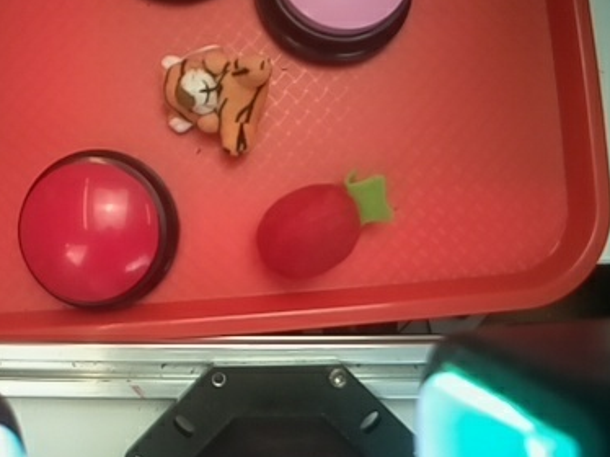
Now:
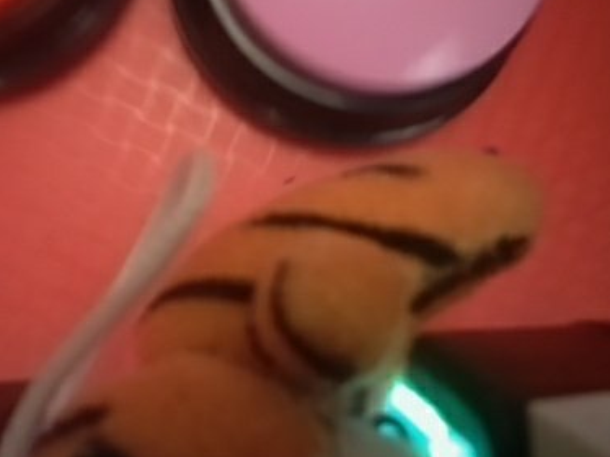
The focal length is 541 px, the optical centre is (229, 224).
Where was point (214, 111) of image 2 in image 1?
[260, 32]
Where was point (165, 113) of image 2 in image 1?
[239, 27]
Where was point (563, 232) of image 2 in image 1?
[402, 135]
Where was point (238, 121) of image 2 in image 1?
[269, 38]
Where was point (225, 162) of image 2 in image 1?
[256, 57]
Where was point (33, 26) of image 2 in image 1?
out of view
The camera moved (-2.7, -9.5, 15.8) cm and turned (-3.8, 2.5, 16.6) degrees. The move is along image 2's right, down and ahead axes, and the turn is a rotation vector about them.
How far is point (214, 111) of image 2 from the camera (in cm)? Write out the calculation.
Same point in image 1: (260, 32)
Lens distortion: small
Corrected for the turn = (260, 32) rotated by (3.8, -2.5, -16.6) degrees = (174, -7)
Parallax in y = -7 - 111 = -118 px
Pixels from centre = -7 - 224 = -231 px
Depth = (focal length × move down - pixels from centre × move ahead) / parallax = (541 × (-9.5) - (-231) × 15.8) / (-118) = (-5139.5 - (-3649.8)) / (-118) = -1489.7 / (-118) = 12.6 cm
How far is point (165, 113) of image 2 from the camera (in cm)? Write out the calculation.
Same point in image 1: (239, 27)
Lens distortion: small
Corrected for the turn = (239, 27) rotated by (3.8, -2.5, -16.6) degrees = (152, -6)
Parallax in y = -6 - 113 = -119 px
Pixels from centre = -6 - 224 = -230 px
Depth = (focal length × move down - pixels from centre × move ahead) / parallax = (541 × (-9.5) - (-230) × 15.8) / (-119) = (-5139.5 - (-3634)) / (-119) = -1505.5 / (-119) = 12.7 cm
